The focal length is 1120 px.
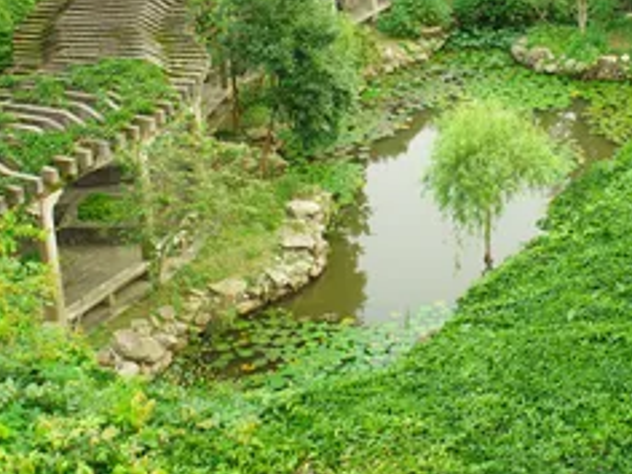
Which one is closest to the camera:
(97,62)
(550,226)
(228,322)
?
(550,226)

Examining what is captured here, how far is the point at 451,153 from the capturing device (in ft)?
51.5

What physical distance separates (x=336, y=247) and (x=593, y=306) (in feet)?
26.8

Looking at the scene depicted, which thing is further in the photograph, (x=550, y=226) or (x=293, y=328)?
(x=293, y=328)

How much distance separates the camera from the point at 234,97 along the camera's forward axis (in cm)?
2011

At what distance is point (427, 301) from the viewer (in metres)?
15.7

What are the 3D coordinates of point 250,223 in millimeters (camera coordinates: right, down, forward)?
(-868, -197, 15614)

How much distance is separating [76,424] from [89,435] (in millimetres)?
110

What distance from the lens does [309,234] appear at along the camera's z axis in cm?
1698

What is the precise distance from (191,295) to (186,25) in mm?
6834

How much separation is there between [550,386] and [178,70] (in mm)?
11452

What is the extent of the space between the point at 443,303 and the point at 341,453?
8033 mm

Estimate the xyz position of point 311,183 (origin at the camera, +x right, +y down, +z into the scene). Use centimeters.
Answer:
(-5, -90, 1892)

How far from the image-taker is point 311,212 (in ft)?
57.9

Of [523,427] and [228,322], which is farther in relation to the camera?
[228,322]

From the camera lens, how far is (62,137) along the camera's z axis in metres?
14.6

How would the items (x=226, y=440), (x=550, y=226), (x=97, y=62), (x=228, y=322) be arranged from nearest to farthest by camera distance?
(x=226, y=440) < (x=550, y=226) < (x=228, y=322) < (x=97, y=62)

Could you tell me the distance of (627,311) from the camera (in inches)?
377

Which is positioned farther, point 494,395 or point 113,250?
point 113,250

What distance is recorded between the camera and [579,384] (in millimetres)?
8391

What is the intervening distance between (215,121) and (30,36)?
11.7 feet

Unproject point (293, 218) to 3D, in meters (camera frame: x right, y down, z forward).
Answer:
(-0.33, -0.30, 17.47)

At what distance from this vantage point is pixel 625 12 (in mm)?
26525
